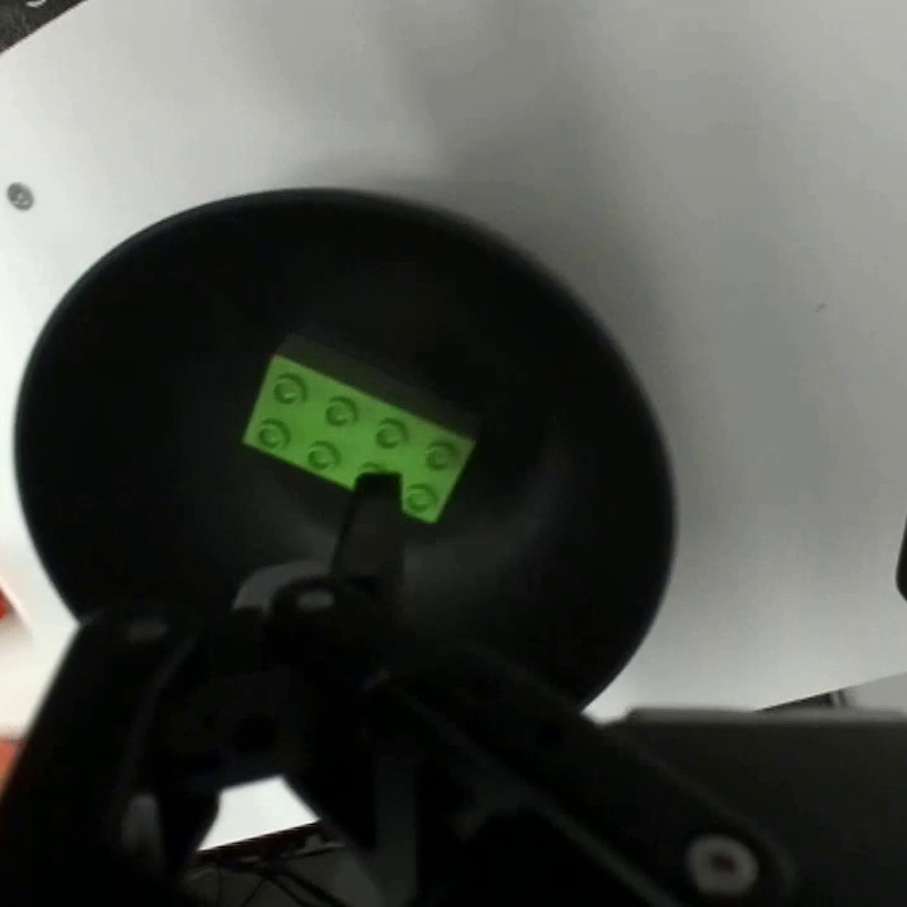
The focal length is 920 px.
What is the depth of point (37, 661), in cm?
36.7
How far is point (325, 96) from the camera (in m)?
0.251
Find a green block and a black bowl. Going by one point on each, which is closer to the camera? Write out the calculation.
Green block: at (321, 426), depth ≈ 25.3 cm
Black bowl: at (165, 508), depth ≈ 28.3 cm
Comparison: 25.3 < 28.3
Answer: green block
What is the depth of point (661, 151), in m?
0.247
